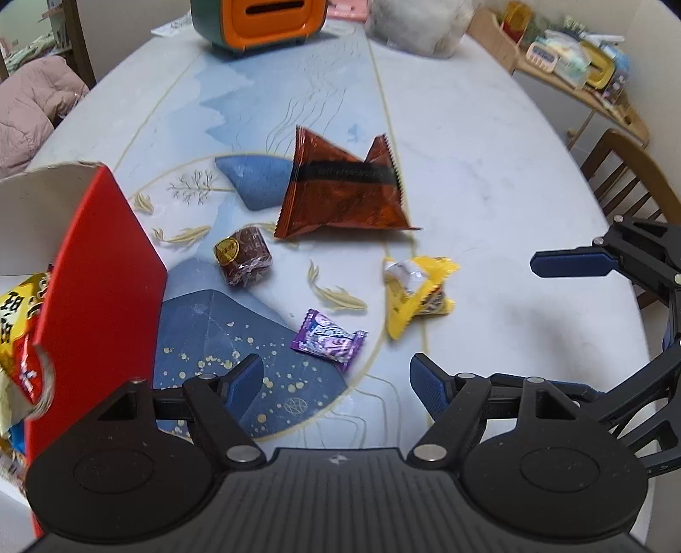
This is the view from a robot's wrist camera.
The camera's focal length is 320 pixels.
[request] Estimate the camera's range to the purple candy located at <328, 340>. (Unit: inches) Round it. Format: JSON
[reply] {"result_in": 8}
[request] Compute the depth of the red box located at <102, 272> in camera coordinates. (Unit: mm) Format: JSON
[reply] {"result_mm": 122}
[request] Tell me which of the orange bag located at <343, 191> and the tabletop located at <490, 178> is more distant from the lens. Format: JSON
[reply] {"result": "tabletop"}
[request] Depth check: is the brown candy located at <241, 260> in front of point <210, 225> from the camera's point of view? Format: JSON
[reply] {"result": true}
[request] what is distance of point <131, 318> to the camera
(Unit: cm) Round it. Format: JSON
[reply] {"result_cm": 15}
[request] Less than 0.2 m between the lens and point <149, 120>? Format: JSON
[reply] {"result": false}
